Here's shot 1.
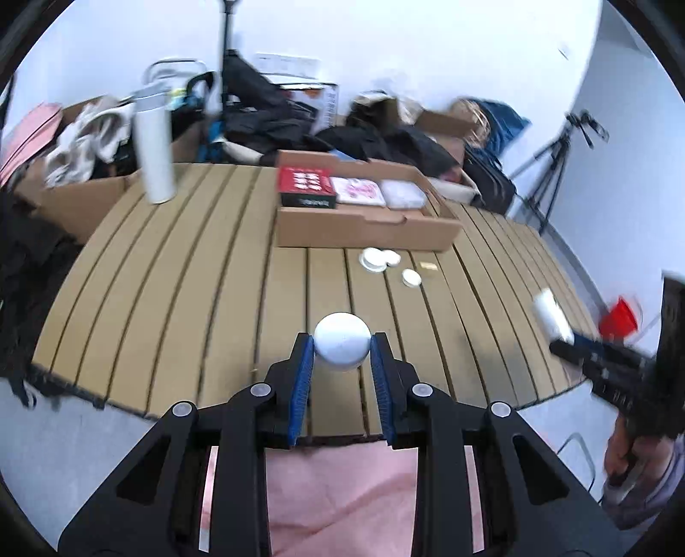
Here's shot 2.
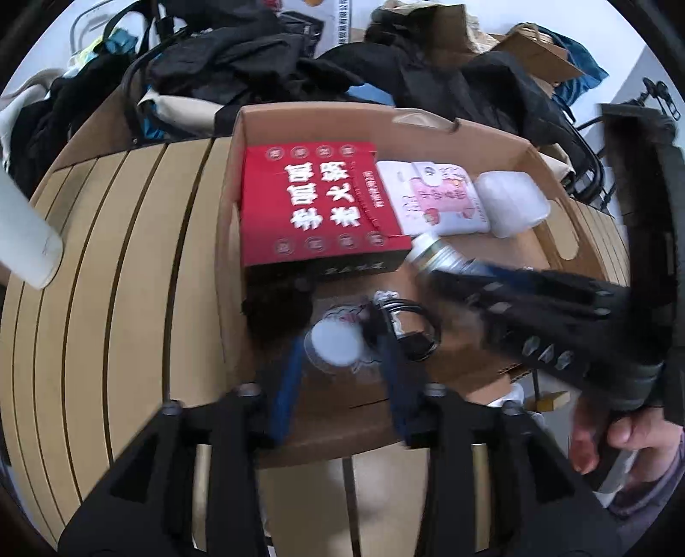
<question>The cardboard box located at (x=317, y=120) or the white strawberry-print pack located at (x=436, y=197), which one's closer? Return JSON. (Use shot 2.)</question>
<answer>{"estimate": "cardboard box"}</answer>
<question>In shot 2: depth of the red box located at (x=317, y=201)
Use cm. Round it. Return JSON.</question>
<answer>{"estimate_cm": 16}</answer>
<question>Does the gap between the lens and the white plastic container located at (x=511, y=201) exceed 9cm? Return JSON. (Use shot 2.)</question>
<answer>{"estimate": true}</answer>
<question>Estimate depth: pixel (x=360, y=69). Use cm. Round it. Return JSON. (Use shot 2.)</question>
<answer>{"estimate_cm": 38}</answer>
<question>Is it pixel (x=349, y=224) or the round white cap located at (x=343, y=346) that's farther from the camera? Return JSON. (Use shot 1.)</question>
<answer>{"estimate": "pixel (x=349, y=224)"}</answer>
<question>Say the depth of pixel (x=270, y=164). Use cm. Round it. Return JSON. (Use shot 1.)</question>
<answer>{"estimate_cm": 58}</answer>
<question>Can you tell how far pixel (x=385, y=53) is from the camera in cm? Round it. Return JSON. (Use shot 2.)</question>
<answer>{"estimate_cm": 36}</answer>
